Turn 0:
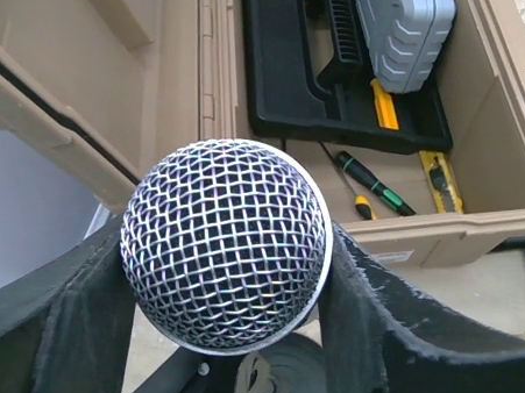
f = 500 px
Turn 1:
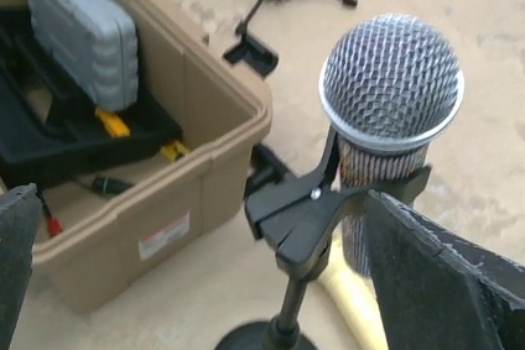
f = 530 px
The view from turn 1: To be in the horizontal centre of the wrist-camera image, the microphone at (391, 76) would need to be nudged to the left.
